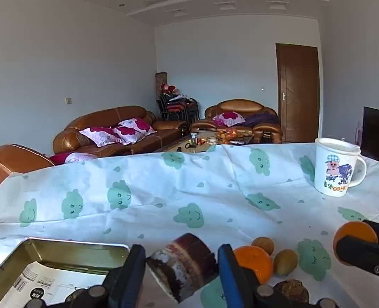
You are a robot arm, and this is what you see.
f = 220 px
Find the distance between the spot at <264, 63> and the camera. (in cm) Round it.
~393cm

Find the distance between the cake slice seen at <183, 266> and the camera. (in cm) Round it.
~10cm

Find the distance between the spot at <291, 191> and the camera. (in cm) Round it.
~37cm

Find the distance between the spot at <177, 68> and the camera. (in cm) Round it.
~451cm

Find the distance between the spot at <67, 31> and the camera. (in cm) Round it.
~238cm

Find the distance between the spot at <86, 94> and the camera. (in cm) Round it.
~285cm

